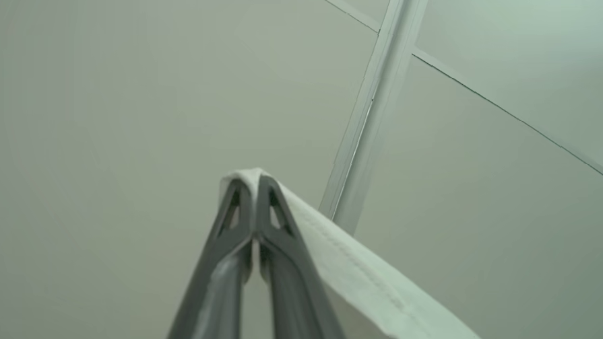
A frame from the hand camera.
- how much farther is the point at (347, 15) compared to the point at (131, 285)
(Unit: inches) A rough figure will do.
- 6in
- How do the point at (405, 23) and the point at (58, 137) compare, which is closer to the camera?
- the point at (58, 137)
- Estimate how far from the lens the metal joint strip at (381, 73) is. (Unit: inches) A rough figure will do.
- 22in
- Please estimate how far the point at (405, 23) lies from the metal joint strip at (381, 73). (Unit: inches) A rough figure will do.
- 4in
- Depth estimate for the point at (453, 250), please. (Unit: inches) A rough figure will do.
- 25in
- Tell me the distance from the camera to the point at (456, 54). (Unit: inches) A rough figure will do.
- 25in
